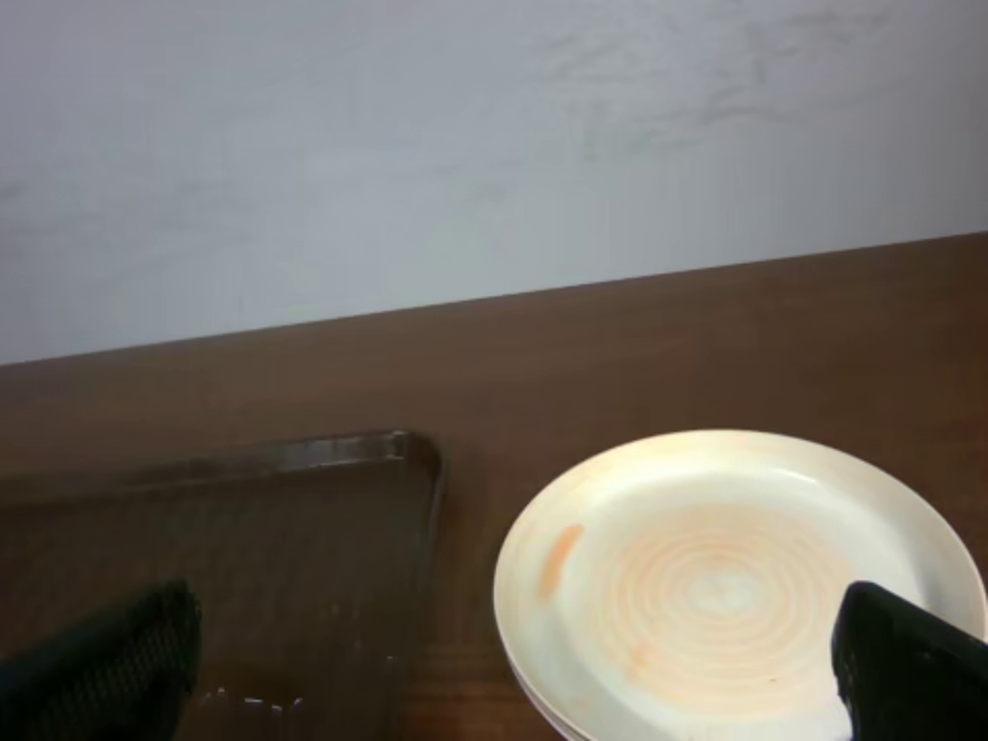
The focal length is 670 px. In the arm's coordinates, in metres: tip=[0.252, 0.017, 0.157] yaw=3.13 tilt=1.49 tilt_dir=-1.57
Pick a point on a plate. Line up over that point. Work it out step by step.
Plate: at (686, 554)
Where the gripper would land: below the image
Error right in the image ≈ 0.051 m
Error up in the image ≈ 0.159 m
Image right, in the arm's axes = (cos(yaw), sin(yaw)) = (cos(3.13), sin(3.13)) = (-1.000, 0.012)
Image up, in the arm's axes = (-sin(yaw), cos(yaw)) = (-0.012, -1.000)
Move = error right × image right + error up × image up = 0.051 × (-1.000, 0.012) + 0.159 × (-0.012, -1.000) = (-0.053, -0.158) m
New position = tip + move = (0.252, 0.017) + (-0.053, -0.158) = (0.199, -0.141) m
Distance to move = √((-0.053)² + (-0.158)²) = 0.167 m
Lined up before moving (within 0.02 m)? 0.167 ≥ 0.02, so no
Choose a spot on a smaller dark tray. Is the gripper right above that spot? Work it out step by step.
Smaller dark tray: at (293, 523)
Where the gripper would land: below the image
Error right in the image ≈ -0.161 m
Error up in the image ≈ 0.228 m
Image right, in the arm's axes = (cos(yaw), sin(yaw)) = (cos(3.13), sin(3.13)) = (-1.000, 0.012)
Image up, in the arm's axes = (-sin(yaw), cos(yaw)) = (-0.012, -1.000)
Move = error right × image right + error up × image up = -0.161 × (-1.000, 0.012) + 0.228 × (-0.012, -1.000) = (0.158, -0.230) m
New position = tip + move = (0.252, 0.017) + (0.158, -0.230) = (0.410, -0.213) m
Distance to move = √(0.158² + (-0.230)²) = 0.279 m
Lined up (within 0.02 m)? 0.279 ≥ 0.02, so no
